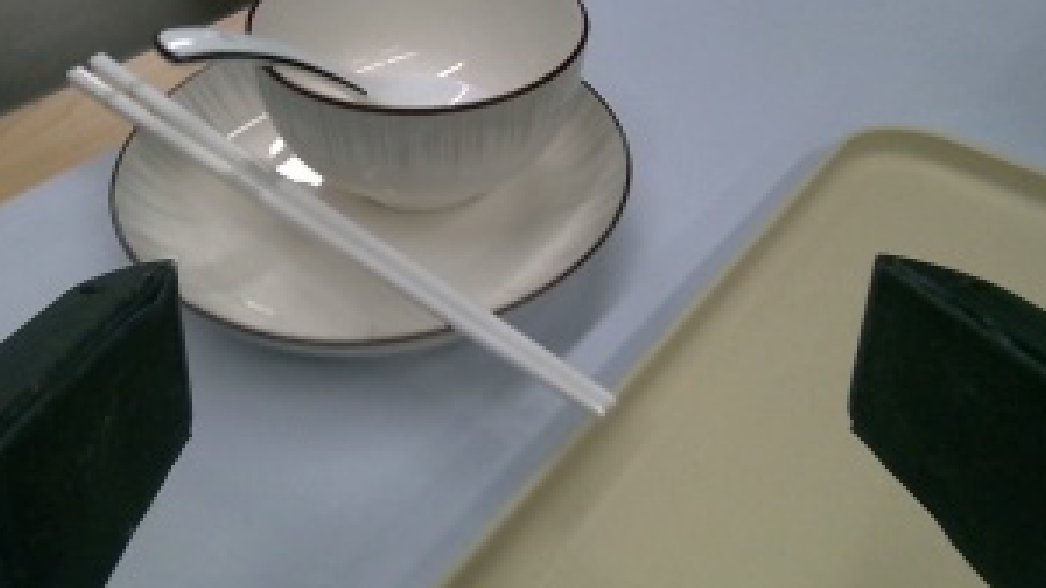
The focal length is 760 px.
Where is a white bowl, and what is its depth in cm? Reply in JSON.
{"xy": [460, 19], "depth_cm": 29.3}
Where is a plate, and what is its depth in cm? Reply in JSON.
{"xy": [505, 243], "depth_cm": 26.6}
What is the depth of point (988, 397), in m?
0.073
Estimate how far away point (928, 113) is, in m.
0.333
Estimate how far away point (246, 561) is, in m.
0.194
